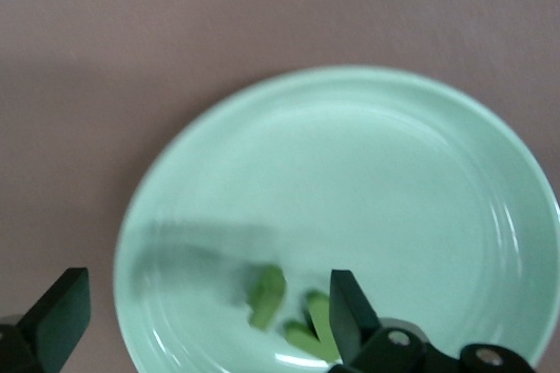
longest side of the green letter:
2.9 centimetres
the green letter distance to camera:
19.4 centimetres
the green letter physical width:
1.7 centimetres
